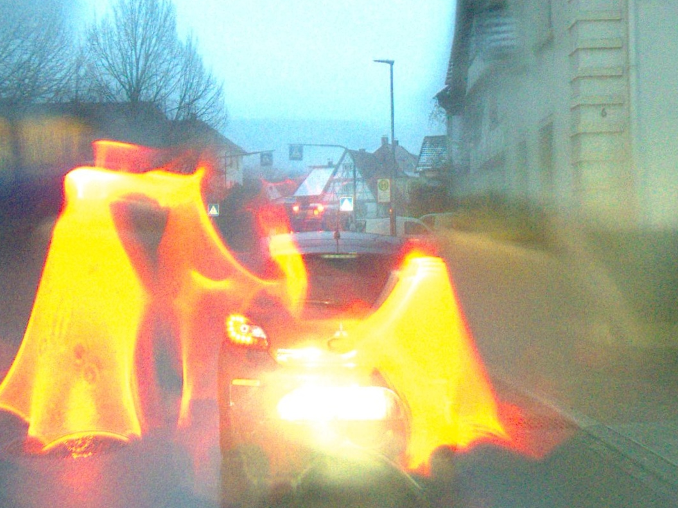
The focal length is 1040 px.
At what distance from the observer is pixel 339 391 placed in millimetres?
6331

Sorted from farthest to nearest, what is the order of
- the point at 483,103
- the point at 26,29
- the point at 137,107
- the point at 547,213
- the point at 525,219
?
the point at 137,107, the point at 483,103, the point at 26,29, the point at 525,219, the point at 547,213

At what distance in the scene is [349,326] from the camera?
21.0 ft

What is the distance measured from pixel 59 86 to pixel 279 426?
78.7ft

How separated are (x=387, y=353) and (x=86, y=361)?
27.1 feet

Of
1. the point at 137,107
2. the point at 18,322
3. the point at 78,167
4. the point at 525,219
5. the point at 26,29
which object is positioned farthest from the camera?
the point at 137,107

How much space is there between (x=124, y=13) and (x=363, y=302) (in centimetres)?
3984

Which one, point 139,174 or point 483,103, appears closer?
point 483,103

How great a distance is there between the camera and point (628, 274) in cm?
1259

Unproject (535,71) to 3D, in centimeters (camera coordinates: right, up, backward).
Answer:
(349, 309, -1843)

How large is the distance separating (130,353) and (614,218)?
6.90 meters

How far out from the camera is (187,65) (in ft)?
146

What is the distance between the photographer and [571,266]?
15609 mm

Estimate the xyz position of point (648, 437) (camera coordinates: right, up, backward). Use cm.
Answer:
(222, -125, -753)

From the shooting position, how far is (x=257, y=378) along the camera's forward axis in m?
6.36

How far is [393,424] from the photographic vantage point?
20.6 ft

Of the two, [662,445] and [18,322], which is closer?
[662,445]

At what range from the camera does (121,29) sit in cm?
4321

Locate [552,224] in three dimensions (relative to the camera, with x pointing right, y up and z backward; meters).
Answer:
(3.52, 0.47, -17.20)

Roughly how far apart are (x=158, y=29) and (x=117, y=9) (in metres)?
2.02

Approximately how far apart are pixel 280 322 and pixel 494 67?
768 inches

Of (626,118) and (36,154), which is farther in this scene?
(36,154)

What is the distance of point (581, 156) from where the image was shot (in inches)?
580
